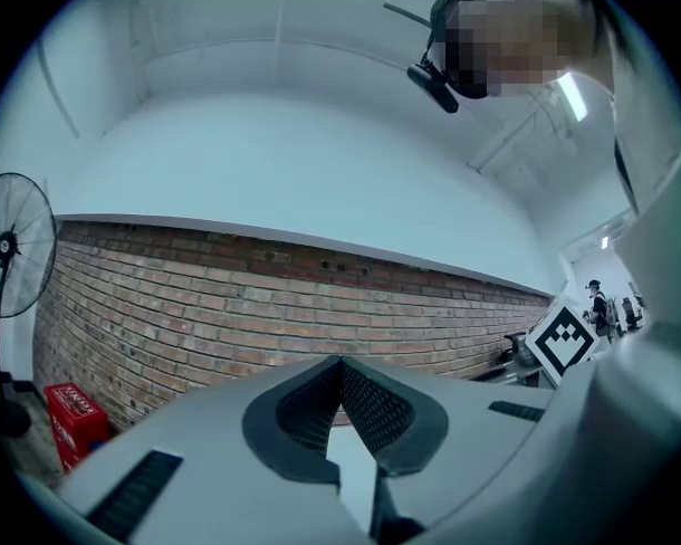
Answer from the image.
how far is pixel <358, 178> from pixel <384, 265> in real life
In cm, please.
Approx. 50.6 centimetres
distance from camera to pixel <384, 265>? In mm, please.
Approx. 884 millimetres
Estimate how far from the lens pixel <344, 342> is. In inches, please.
Approx. 27.5 inches
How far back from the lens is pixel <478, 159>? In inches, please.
Approx. 55.7 inches
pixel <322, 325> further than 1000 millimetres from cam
No
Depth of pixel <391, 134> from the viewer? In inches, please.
Approx. 46.3 inches
